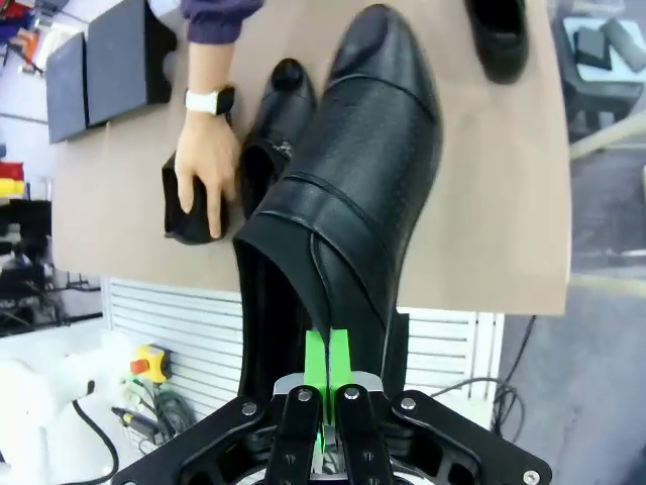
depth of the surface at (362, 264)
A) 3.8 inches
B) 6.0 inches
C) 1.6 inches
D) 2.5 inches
B
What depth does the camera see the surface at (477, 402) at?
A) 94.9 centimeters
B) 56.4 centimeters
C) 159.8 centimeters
B
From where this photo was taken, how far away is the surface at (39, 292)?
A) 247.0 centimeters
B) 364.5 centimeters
A
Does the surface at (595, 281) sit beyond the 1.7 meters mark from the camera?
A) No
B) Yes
A
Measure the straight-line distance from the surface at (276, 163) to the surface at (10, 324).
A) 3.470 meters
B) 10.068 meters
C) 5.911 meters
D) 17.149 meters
A
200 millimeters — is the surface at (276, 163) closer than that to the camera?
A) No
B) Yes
A
